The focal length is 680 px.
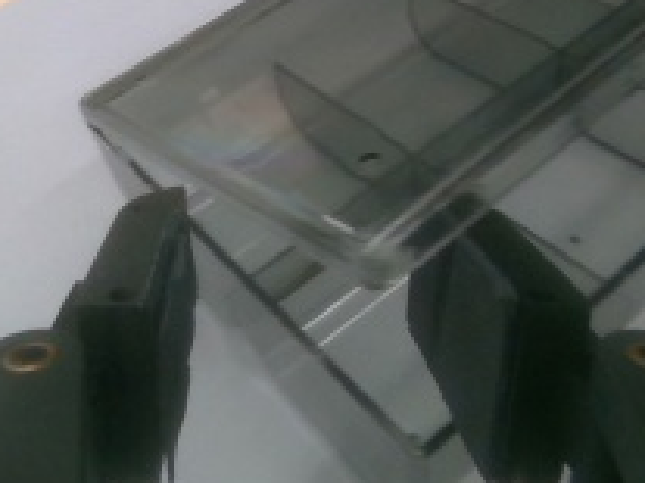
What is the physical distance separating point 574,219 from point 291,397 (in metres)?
0.092

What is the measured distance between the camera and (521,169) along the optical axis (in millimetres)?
118

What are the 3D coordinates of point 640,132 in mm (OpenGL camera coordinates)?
(94, 33, -213)

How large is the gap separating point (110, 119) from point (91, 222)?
5.1cm

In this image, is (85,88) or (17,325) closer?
(17,325)

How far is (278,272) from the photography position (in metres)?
0.185

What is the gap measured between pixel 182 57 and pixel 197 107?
2.4 cm

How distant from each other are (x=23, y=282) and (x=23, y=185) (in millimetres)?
44

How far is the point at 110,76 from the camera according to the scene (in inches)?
10.27

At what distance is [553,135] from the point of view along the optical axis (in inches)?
4.79

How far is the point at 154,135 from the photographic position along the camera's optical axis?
0.536ft

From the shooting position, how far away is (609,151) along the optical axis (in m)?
0.210

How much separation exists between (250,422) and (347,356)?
1.15 inches

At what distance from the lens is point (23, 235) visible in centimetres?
21.0

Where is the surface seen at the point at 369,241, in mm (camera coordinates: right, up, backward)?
(7, 0, -102)

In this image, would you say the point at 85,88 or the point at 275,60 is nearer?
the point at 275,60

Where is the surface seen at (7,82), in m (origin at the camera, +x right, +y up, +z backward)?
(-0.131, 0.066, -0.265)

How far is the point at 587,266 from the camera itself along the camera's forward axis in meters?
0.186

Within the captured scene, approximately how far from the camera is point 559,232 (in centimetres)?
19.3

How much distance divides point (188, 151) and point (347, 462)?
3.17 inches

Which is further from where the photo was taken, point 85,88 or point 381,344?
point 85,88
